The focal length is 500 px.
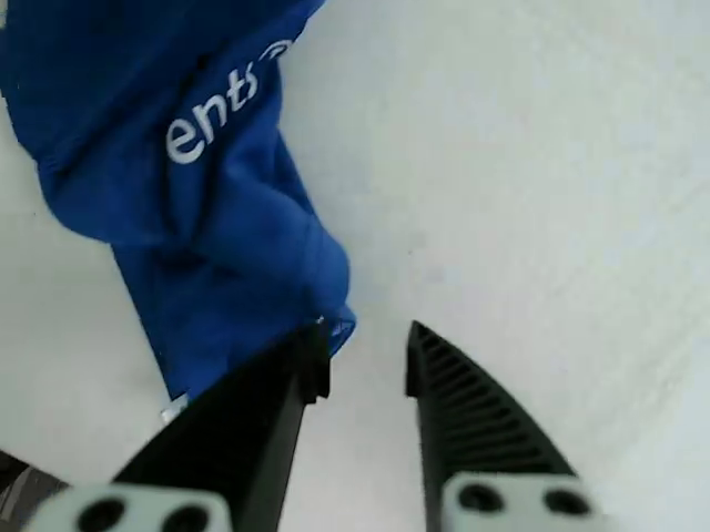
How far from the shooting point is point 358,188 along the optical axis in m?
0.19

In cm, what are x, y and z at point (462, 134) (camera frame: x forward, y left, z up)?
(18.0, -3.8, 4.7)

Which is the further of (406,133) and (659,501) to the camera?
(659,501)

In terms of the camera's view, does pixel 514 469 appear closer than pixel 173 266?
Yes

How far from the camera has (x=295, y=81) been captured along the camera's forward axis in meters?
0.18

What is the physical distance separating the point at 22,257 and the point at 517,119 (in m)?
0.20

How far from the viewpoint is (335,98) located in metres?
0.18

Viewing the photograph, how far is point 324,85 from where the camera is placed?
0.582ft

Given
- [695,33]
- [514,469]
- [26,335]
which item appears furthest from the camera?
[26,335]

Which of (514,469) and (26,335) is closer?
(514,469)

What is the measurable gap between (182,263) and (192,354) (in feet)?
0.12

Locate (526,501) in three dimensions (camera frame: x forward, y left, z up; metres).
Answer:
(0.073, -0.025, -0.034)

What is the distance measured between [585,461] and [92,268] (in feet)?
0.74

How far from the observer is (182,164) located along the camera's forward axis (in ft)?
0.48

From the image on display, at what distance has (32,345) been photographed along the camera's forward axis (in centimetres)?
21.9

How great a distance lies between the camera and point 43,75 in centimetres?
14.6

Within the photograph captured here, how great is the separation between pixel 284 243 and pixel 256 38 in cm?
5.7

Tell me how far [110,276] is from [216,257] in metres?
0.08

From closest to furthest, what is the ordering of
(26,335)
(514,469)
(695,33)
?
1. (514,469)
2. (695,33)
3. (26,335)

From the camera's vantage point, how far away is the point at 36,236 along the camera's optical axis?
203 mm

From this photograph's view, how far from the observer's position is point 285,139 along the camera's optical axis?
184mm

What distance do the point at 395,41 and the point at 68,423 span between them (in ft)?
0.71

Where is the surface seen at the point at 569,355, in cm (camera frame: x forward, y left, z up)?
(20.5, -8.8, -3.6)
